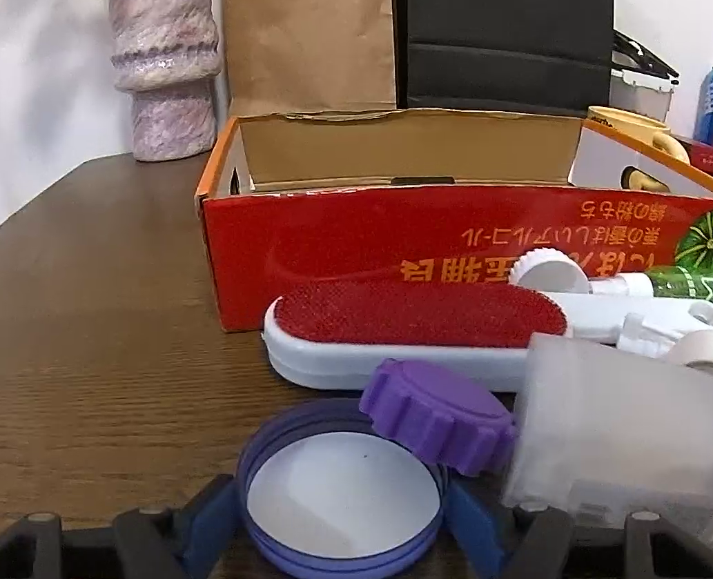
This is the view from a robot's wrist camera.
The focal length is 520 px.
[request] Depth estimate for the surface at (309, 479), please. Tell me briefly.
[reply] Relative to the camera, the surface at (309, 479) sits at a depth of 16.3 cm.
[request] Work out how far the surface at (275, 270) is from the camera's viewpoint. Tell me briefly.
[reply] The camera is separated from the surface at (275, 270) by 24.1 cm.
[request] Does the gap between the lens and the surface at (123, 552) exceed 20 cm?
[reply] no
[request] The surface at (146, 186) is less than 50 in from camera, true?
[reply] yes
